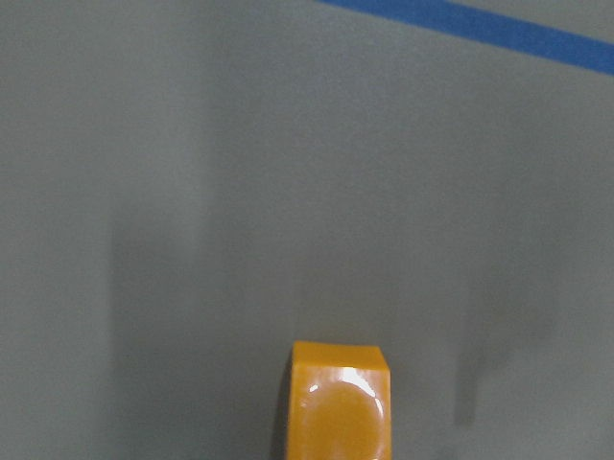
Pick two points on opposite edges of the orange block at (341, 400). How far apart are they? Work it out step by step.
Real size ≈ 3.1 cm
Opposite edges: (290, 400), (389, 400)
Size in pixels = 389 − 290 = 99 px
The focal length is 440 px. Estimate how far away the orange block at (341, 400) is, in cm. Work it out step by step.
Depth = focal length × real size / size in pixels = 440 × 3.1 / 99 = 13.8 cm
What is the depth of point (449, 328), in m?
0.162
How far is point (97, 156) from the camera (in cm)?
15.0
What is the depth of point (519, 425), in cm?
16.8
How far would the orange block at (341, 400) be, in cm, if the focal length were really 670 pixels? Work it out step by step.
Depth = focal length × real size / size in pixels = 670 × 3.1 / 99 = 21.0 cm
